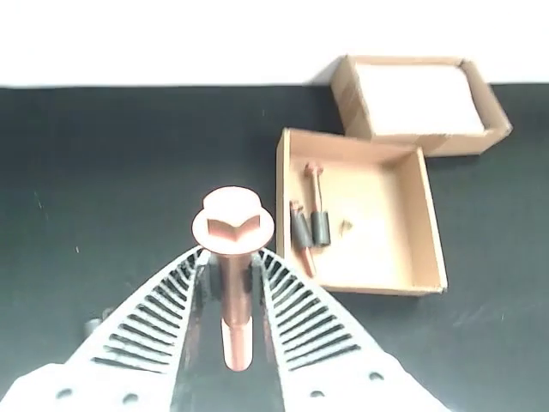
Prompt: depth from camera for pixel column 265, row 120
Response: 44.3 centimeters

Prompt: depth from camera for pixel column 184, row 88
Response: 43.1 centimeters

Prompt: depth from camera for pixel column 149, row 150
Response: 39.1 centimeters

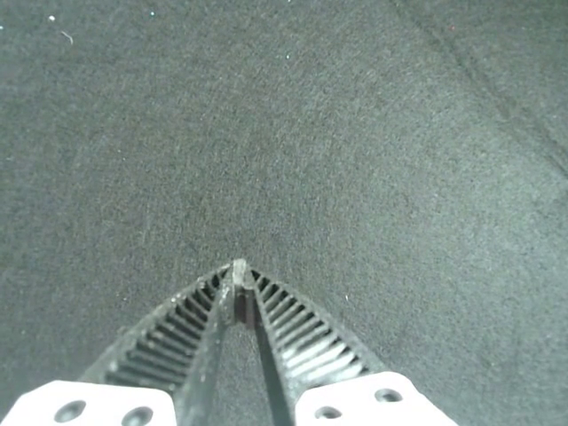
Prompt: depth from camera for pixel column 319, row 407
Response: 7.1 centimeters

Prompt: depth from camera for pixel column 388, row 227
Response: 17.1 centimeters

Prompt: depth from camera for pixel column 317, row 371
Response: 8.2 centimeters

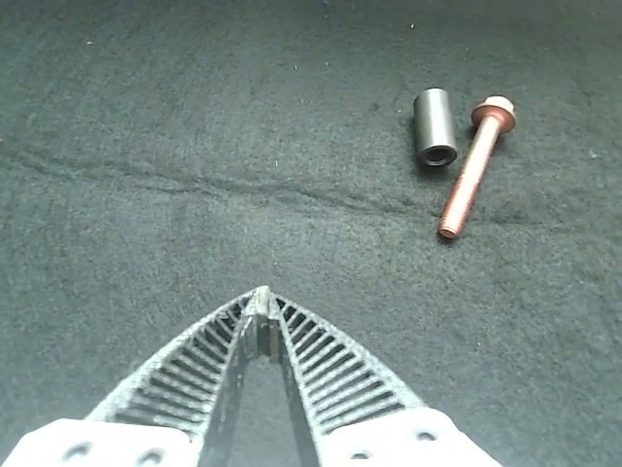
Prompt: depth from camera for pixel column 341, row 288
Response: 18.5 centimeters

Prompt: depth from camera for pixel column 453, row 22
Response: 25.9 centimeters

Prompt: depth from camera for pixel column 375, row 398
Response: 8.6 centimeters

